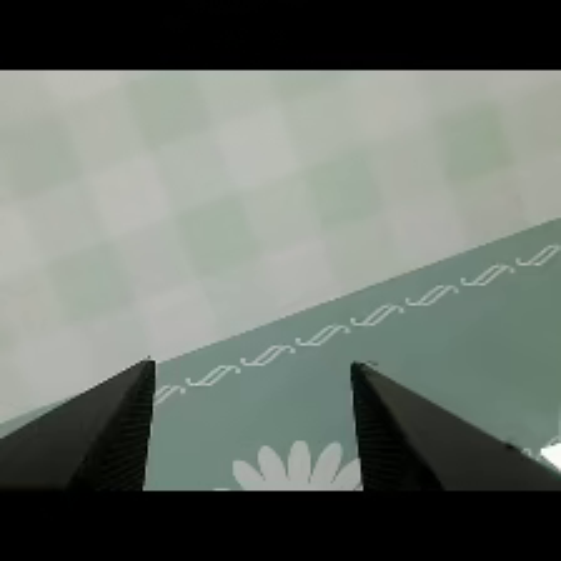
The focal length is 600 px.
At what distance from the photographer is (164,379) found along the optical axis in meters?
0.355

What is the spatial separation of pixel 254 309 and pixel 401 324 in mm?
88

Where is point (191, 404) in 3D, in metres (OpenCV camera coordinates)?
(-0.041, 0.068, 0.358)

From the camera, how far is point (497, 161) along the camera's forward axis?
0.345 metres

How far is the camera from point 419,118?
13.34 inches

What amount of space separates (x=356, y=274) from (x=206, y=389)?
0.366ft

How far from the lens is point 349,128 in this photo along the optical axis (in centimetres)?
33.8

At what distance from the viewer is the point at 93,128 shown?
33.1cm

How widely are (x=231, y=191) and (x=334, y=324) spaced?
0.098 m

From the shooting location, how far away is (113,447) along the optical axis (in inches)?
3.57

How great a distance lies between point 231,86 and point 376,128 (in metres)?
0.084

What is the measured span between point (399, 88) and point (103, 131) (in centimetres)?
16.6

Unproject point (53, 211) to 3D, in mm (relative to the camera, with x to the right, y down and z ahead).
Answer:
(-116, -44, 337)

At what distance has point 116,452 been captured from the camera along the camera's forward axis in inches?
3.65

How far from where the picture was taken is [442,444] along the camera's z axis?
0.082m

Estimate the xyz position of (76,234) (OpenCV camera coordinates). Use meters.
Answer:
(-0.104, -0.032, 0.340)

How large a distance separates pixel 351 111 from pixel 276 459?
209 millimetres

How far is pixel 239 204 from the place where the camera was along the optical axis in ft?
1.120
